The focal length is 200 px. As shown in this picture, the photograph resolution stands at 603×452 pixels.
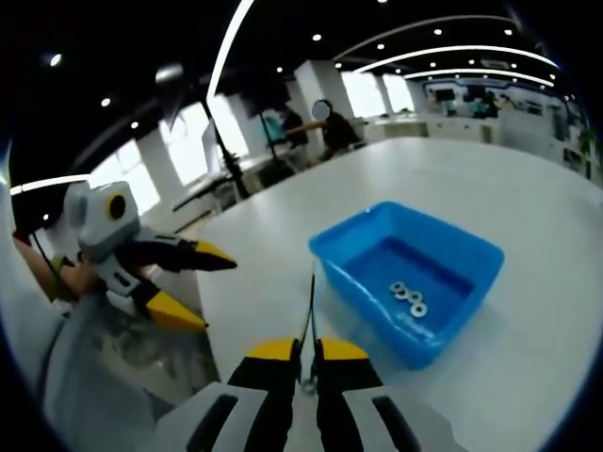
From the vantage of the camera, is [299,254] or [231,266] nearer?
[231,266]

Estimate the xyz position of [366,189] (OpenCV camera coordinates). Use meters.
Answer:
(0.143, -0.118, 0.438)

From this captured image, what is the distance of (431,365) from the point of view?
112 millimetres

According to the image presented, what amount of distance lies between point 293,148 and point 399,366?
2.283 m

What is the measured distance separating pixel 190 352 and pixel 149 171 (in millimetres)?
4317

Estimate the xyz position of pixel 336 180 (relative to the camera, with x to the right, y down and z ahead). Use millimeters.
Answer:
(94, -176, 558)

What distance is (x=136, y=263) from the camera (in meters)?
0.167

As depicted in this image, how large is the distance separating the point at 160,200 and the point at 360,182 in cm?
417.8

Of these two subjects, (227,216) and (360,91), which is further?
(360,91)

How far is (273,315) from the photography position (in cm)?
21.7

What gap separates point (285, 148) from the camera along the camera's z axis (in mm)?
2117

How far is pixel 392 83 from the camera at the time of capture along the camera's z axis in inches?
155.69

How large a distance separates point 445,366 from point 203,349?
10.34 inches

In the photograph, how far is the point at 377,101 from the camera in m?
4.044

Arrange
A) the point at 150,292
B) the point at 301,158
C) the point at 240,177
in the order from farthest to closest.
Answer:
the point at 301,158, the point at 240,177, the point at 150,292

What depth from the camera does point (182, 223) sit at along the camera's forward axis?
3.613 metres

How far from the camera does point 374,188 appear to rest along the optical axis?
16.85 inches
